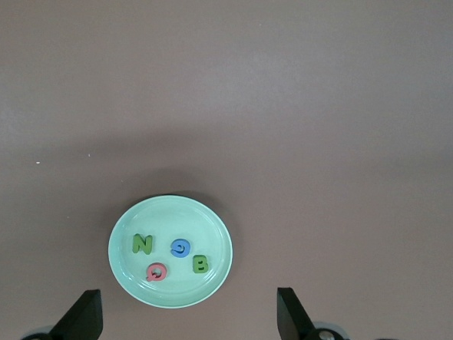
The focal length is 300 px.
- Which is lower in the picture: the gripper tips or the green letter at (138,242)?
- The gripper tips.
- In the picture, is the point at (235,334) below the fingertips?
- Yes.
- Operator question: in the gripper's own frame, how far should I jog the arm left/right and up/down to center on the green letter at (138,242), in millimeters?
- 101 mm to the left, 70 mm down.
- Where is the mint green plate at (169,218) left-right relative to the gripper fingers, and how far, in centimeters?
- 5.0 cm to the left.
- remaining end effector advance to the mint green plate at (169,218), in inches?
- Approx. 12.5 in.
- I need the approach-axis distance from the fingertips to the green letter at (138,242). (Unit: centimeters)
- Approx. 31.6 cm.
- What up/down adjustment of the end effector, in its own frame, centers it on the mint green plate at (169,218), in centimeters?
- 3.0 cm down.
